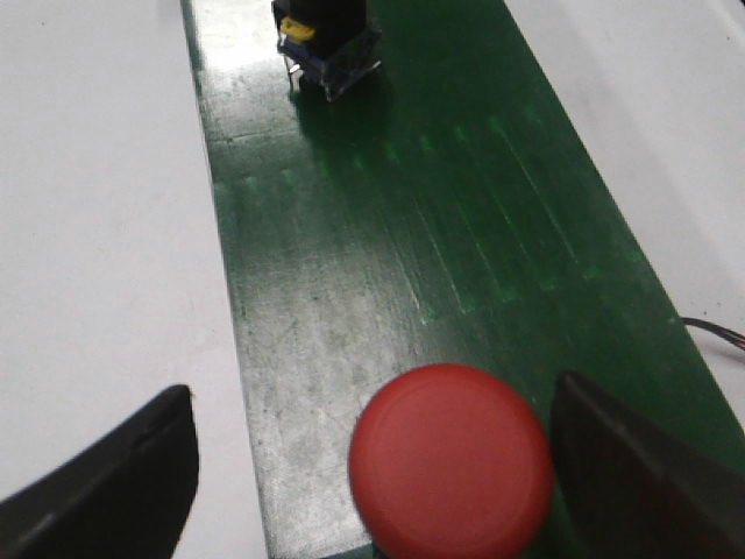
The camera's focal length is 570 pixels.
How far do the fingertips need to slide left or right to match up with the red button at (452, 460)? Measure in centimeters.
Right by 1.3 cm.
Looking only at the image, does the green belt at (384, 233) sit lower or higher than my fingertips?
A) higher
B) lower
A) higher
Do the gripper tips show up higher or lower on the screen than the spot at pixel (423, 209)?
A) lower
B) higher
A) lower
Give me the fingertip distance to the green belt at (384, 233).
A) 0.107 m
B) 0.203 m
A) 0.107 m
